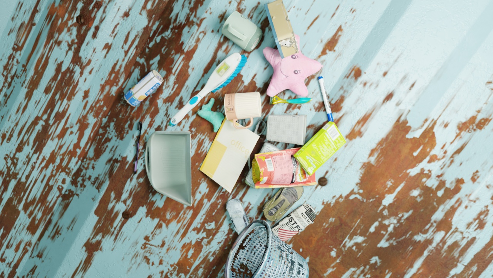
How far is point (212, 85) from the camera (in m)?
1.09
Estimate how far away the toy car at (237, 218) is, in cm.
117.5
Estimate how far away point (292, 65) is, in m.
1.04
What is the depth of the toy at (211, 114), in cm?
116.3
